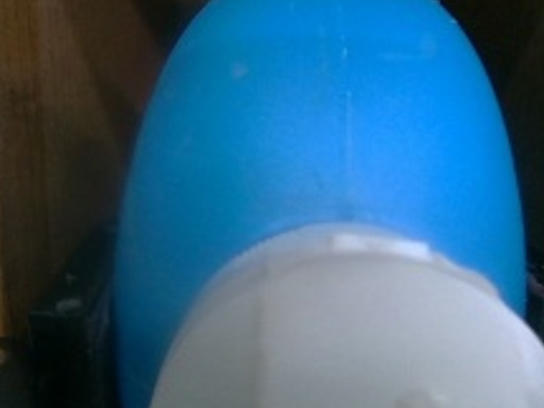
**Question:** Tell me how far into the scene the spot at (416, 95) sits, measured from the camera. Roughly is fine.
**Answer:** 77 mm

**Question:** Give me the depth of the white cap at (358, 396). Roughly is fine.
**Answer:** 55 mm

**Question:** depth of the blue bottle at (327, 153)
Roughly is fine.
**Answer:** 73 mm

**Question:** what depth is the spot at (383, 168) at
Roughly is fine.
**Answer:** 74 mm

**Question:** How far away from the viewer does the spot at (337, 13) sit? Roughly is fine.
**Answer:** 79 mm

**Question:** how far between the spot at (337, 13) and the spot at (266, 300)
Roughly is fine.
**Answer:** 43 mm

